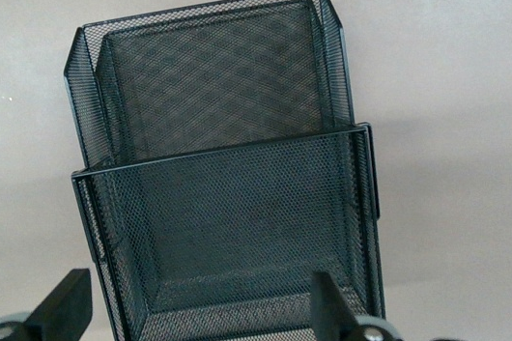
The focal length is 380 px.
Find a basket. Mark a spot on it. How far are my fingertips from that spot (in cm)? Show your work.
Where the fingertips would meet: pixel (204, 280), depth ≈ 16.4 cm
Basket: pixel (181, 227), depth ≈ 46.9 cm
Forward = object depth - fingertip depth = 46.9 - 16.4 = 30.5 cm
Right of the fingertips ≈ -5.0 cm
Down from the fingertips ≈ 4.4 cm
Total distance = √(forward² + right² + down²) = √(30.5² + (-5.0)² + 4.4²) = 31.2 cm
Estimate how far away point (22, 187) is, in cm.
47.1
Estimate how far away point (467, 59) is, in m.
0.437
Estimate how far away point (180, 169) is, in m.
0.460
